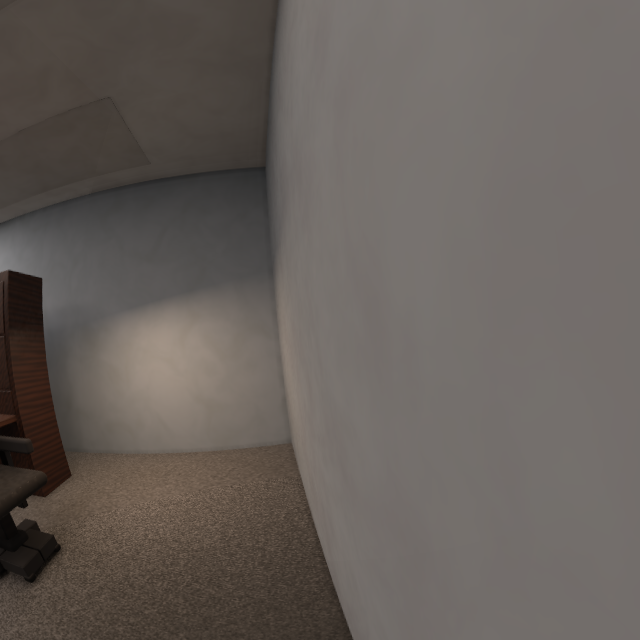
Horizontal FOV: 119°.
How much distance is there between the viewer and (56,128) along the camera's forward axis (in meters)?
1.467

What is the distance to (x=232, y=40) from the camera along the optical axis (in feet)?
4.172

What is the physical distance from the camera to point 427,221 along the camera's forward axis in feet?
0.747

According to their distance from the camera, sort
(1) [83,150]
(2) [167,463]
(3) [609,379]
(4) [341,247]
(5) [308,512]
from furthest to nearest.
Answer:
(2) [167,463] > (1) [83,150] > (5) [308,512] > (4) [341,247] > (3) [609,379]

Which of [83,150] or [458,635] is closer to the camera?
[458,635]

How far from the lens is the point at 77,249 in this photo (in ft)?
8.700

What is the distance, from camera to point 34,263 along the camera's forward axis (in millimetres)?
2521

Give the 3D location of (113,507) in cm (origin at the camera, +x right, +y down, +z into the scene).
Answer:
(-155.3, 141.1, 163.5)

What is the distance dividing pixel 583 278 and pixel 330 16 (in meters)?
0.578

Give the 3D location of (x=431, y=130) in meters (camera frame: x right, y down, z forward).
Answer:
(0.086, -0.146, 0.194)

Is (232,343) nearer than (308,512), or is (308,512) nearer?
(308,512)

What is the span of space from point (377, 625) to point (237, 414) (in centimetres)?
272.4

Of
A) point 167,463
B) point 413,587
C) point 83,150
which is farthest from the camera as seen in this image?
point 167,463

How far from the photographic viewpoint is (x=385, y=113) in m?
0.260

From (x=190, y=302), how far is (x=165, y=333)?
41.3cm

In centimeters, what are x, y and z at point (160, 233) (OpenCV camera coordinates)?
(-168.1, -91.2, 284.9)

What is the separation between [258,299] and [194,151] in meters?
1.638

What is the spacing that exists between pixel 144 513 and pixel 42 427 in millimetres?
1236

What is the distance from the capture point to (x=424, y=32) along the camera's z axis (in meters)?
0.159

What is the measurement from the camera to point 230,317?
9.743ft

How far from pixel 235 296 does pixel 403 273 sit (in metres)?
2.860

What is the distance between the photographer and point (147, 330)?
280.6cm
